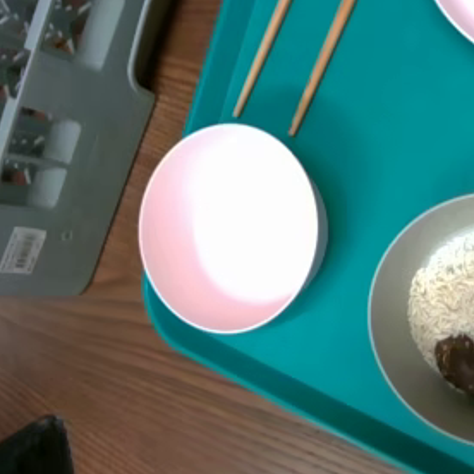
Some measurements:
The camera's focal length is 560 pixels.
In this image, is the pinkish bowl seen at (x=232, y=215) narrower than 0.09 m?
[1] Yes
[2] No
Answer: 2
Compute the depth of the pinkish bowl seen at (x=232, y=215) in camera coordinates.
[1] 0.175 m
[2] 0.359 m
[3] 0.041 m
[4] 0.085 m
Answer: 2
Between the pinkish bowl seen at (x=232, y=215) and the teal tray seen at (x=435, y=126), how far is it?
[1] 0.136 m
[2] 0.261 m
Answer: 1
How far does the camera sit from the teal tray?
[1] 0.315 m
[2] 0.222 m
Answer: 1
